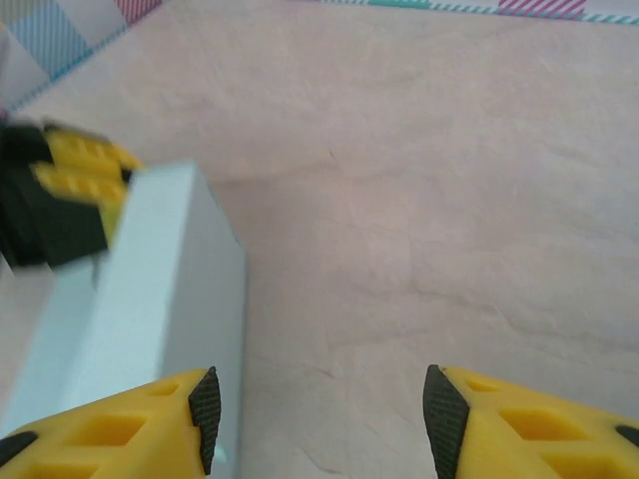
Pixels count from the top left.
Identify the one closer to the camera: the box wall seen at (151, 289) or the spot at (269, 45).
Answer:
box wall seen at (151, 289)
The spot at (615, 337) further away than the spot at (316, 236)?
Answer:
Nope.
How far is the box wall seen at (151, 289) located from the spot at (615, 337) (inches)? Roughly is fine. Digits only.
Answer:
10
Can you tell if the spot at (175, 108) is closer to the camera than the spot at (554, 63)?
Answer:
Nope.
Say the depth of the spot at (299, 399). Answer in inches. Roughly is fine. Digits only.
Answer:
10
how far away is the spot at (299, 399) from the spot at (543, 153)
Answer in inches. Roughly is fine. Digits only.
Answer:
10
